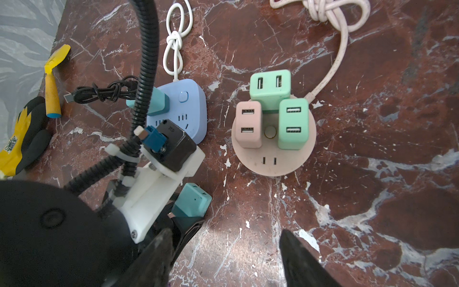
gripper too close to the blue power strip. which way should it move sideways, left or right? Answer in JSON.
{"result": "right"}
The blue power strip stays where it is. Does the plug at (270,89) need to be moved left or right to reach it? Answer in JSON.
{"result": "left"}
